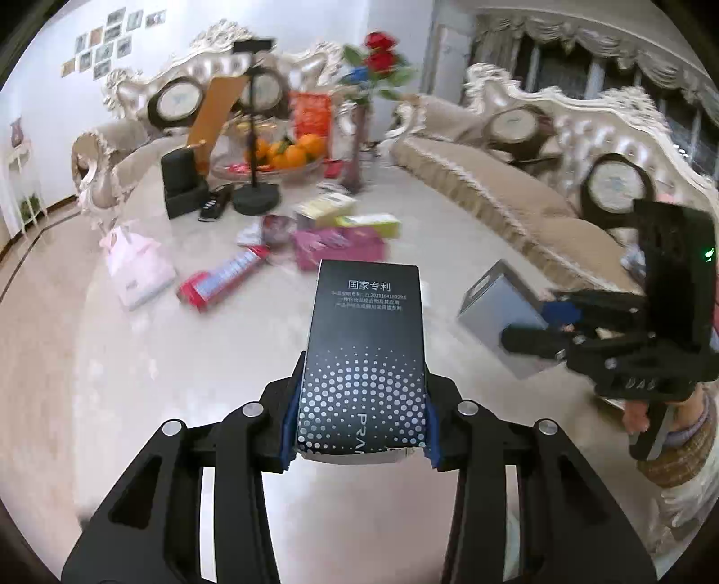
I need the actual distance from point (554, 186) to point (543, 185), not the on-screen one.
Around 21.1 cm.
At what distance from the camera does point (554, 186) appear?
The camera is 113.7 cm from point (554, 186).
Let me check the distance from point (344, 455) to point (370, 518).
approx 15.1 cm
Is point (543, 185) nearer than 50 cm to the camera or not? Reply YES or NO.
NO.
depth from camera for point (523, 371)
Around 16.9 cm.
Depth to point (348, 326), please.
Around 9.2 cm.
